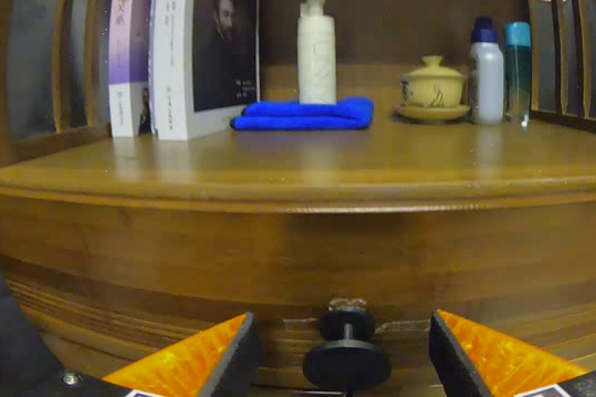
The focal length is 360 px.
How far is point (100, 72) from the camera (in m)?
0.291
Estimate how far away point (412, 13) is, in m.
0.444
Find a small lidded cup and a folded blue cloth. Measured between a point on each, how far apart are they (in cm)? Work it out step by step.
Small lidded cup: at (432, 85), depth ≈ 35.0 cm
Folded blue cloth: at (305, 114), depth ≈ 33.3 cm
Gap in the image plane ≈ 13.1 cm
Depth gap = 35.0 − 33.3 = 1.7 cm
Distance = √(gap in the image plane² + depth gap²) = √(13.1² + 1.7²) = 13.2 cm
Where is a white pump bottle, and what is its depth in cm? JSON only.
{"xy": [316, 41], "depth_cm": 36.1}
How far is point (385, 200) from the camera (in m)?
0.147
